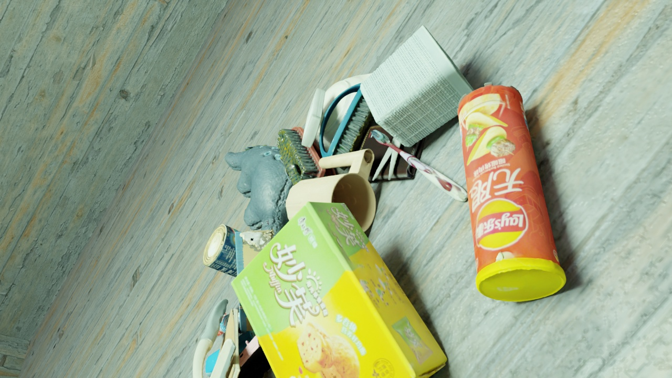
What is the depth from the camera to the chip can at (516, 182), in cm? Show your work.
Edge pixels: (474, 90), (525, 301)
Actual span parallel to the image plane ≈ 20.9 cm
Apparent span = √((525 − 474)² + (301 − 90)²) = 217 px
Focal length ≈ 480 px
Distance = focal length × actual span ÷ apparent span = 480 × 20.9 ÷ 217 = 46.2 cm
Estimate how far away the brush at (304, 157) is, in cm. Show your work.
Edge pixels: (283, 129), (309, 179)
Actual span parallel to the image plane ≈ 9.5 cm
Apparent span = √((309 − 283)² + (179 − 129)²) = 56 px
Distance = focal length × actual span ÷ apparent span = 480 × 9.5 ÷ 56 = 81.4 cm
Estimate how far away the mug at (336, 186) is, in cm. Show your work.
Edge pixels: (286, 200), (376, 200)
Actual span parallel to the image plane ≈ 12.8 cm
Apparent span = 376 − 286 = 90 px
Distance = focal length × actual span ÷ apparent span = 480 × 12.8 ÷ 90 = 68.3 cm
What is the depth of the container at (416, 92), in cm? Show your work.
Edge pixels: (375, 120), (451, 59)
Actual span parallel to the image plane ≈ 12.3 cm
Apparent span = √((451 − 375)² + (120 − 59)²) = 97 px
Distance = focal length × actual span ÷ apparent span = 480 × 12.3 ÷ 97 = 60.9 cm
